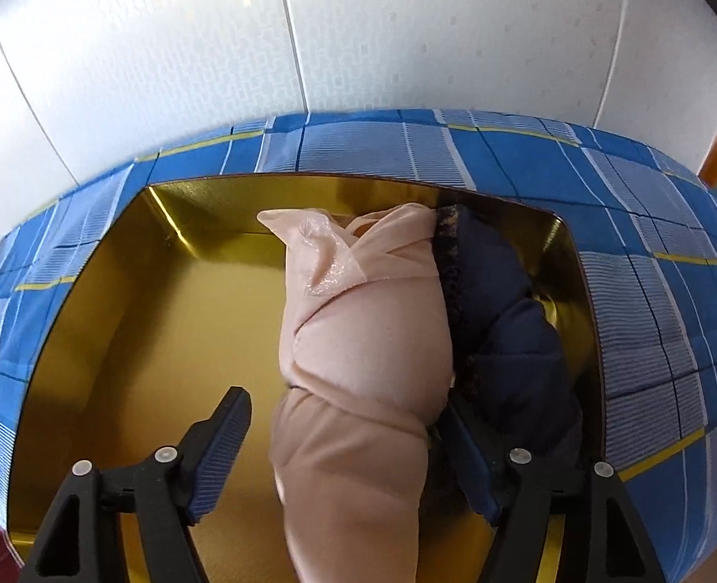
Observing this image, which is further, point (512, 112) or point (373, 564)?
point (512, 112)

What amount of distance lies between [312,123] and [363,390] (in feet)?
0.885

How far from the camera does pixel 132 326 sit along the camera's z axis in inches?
6.81

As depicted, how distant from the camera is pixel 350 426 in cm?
8.6

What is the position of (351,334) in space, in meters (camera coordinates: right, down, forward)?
(-0.002, 0.014, 0.099)

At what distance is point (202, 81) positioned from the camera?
0.260 m

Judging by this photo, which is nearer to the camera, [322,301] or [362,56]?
[322,301]

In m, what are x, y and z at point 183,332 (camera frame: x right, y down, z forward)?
(-0.108, 0.025, 0.171)

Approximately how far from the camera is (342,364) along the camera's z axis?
9.5 centimetres

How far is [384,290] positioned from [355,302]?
0.035 ft

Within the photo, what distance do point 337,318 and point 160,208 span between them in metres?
0.180

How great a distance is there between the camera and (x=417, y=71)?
271mm

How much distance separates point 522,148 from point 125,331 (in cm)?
37.2

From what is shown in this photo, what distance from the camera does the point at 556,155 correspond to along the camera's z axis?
9.81 inches

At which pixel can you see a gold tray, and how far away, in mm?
(105,278), 158 mm

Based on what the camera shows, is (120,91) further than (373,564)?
Yes

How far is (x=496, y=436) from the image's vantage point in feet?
0.257

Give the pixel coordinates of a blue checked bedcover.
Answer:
(650, 268)

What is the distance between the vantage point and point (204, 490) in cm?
6.2

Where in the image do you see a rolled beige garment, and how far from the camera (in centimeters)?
[360,359], 9.5 centimeters
